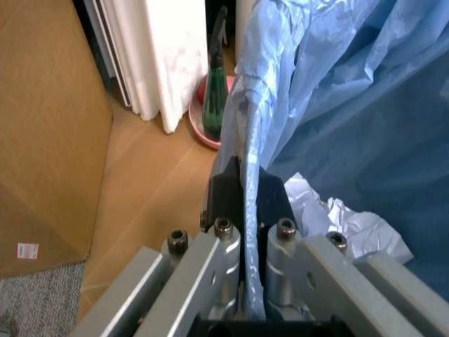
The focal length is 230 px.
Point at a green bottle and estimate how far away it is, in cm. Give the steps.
Pixel: (215, 95)
Endpoints: (208, 72), (225, 74)
Size in pixels = √((225 − 208)² + (74 − 72)²) = 17 px
Physical size ≈ 4.4 cm
Depth = focal length × physical size / size in pixels = 230 × 4.4 / 17 = 59.5 cm
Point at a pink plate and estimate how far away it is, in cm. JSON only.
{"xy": [195, 107], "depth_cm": 69.6}
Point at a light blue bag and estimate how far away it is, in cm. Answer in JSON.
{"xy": [339, 97], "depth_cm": 19.2}
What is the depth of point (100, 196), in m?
0.575
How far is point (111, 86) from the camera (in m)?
0.770
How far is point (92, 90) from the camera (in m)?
0.577
